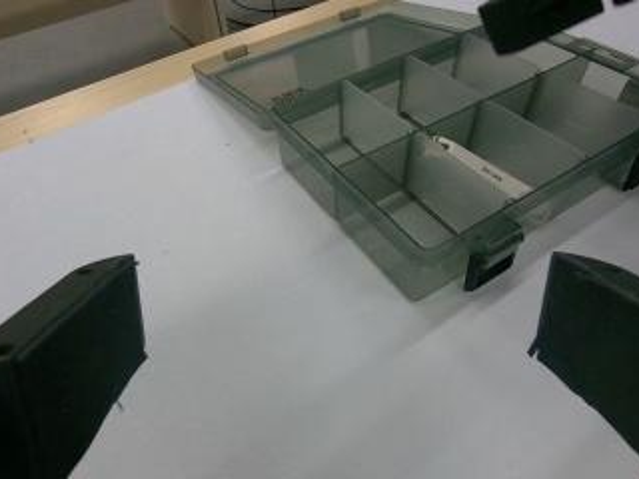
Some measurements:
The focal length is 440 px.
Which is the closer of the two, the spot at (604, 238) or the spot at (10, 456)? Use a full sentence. Comparing the spot at (604, 238) and the spot at (10, 456), the smaller distance from the camera belongs to the spot at (10, 456).
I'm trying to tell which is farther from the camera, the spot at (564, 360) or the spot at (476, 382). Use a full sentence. Out of the spot at (564, 360) and the spot at (476, 382), the one further from the camera is the spot at (476, 382).
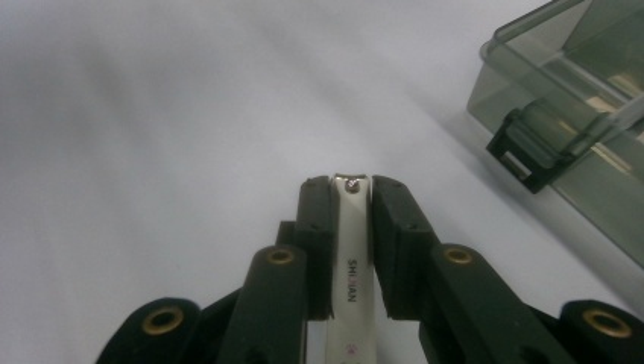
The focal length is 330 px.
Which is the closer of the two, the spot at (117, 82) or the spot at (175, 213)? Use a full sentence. Comparing the spot at (117, 82) and the spot at (175, 213), the smaller distance from the camera belongs to the spot at (175, 213).
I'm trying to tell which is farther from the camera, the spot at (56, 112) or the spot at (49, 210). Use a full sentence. Out of the spot at (56, 112) and the spot at (49, 210), the one further from the camera is the spot at (56, 112).
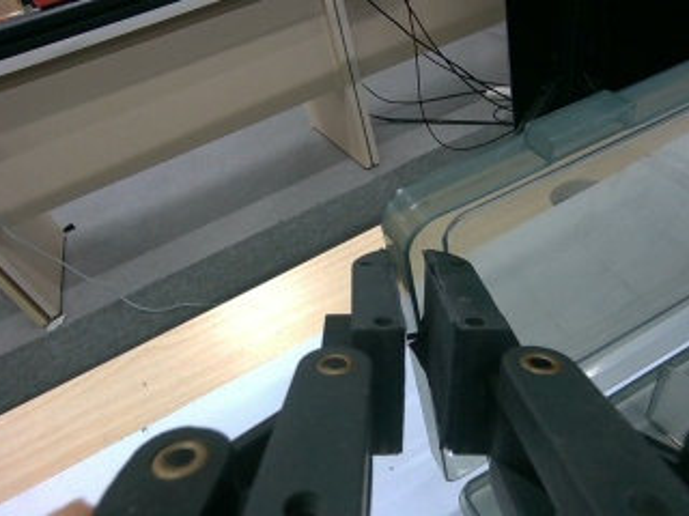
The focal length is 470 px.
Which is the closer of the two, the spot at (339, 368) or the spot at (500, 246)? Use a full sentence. Comparing the spot at (339, 368) and the spot at (500, 246), the smaller distance from the camera belongs to the spot at (339, 368).
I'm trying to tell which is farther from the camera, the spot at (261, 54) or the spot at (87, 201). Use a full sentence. Out of the spot at (261, 54) and the spot at (87, 201), the one further from the camera is the spot at (87, 201).
